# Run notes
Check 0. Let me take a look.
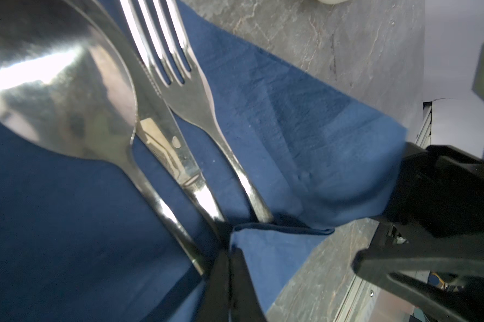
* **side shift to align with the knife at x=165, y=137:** 0.025 meters to the left
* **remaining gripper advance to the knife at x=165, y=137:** 0.012 meters
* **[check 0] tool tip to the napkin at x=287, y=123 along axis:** 0.047 meters
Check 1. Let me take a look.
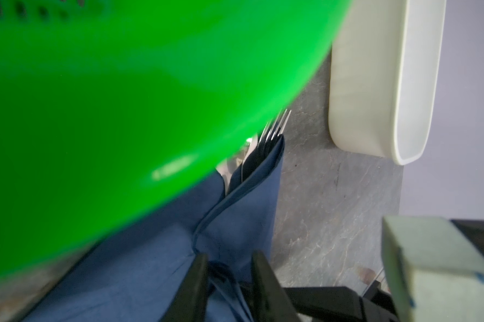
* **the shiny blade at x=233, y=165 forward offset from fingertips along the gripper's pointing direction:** 0.064 meters
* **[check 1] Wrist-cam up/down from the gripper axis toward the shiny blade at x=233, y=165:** up
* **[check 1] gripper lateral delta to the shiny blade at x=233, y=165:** 0.007 meters to the right
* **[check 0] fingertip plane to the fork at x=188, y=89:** 0.025 meters
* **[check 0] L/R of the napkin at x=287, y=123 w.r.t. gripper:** right
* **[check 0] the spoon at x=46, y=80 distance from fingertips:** 0.098 meters
